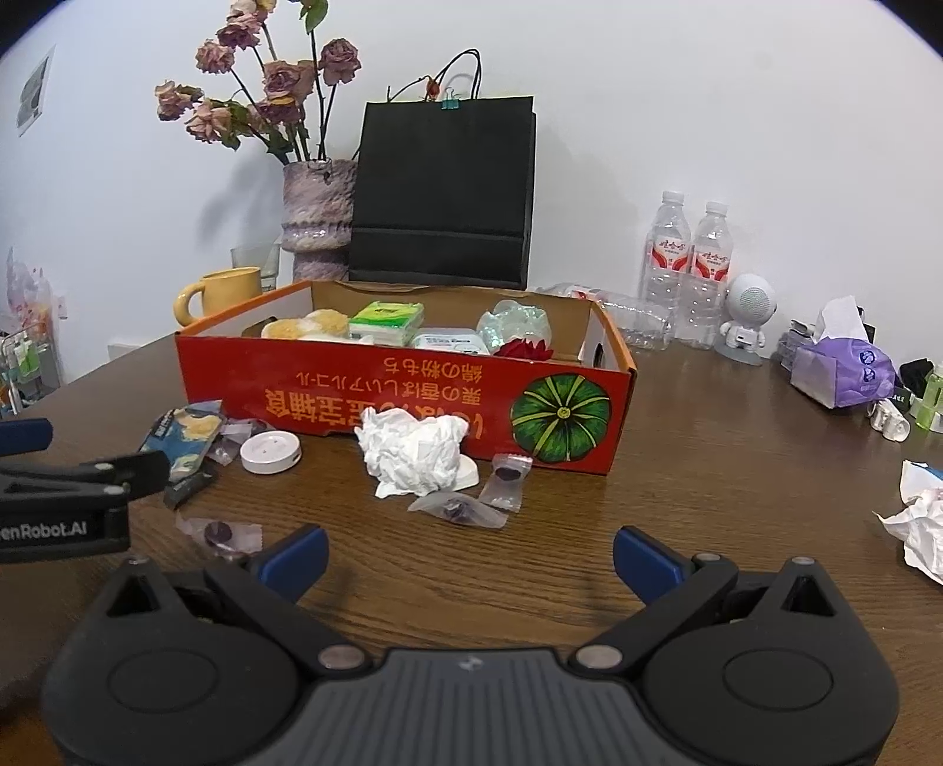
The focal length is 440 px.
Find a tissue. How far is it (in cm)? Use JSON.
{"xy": [414, 456], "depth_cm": 24.0}
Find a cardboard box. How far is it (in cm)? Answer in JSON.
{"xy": [558, 410], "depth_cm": 25.6}
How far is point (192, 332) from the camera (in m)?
0.294
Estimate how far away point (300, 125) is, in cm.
49.8
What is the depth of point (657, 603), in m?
0.070
